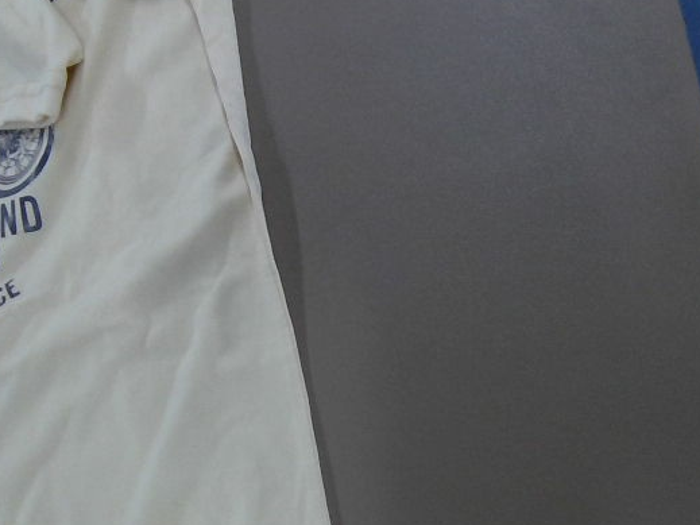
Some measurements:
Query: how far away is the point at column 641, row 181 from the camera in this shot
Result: Maybe 246mm.
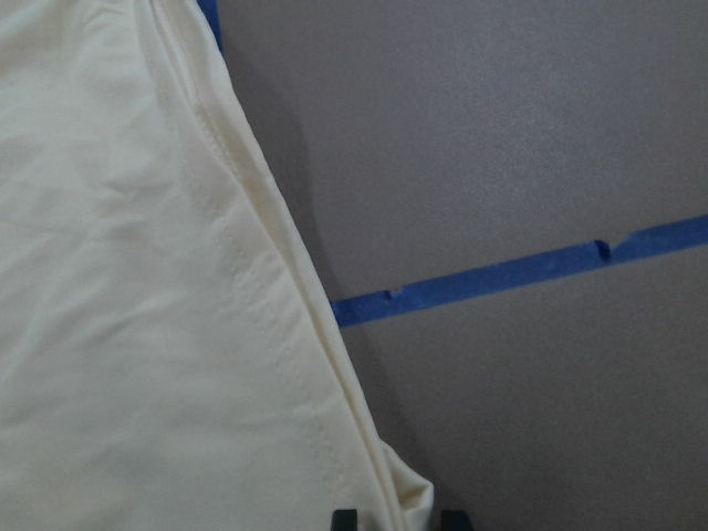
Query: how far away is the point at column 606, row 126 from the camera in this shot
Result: Maybe 191mm.
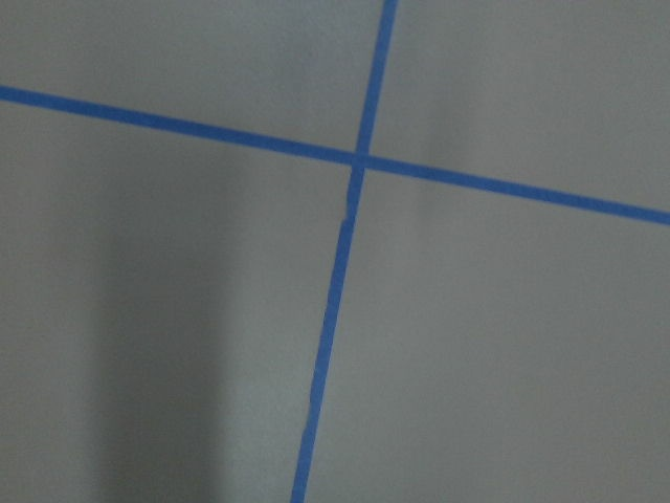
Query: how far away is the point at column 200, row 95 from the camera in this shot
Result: Maybe 341mm.
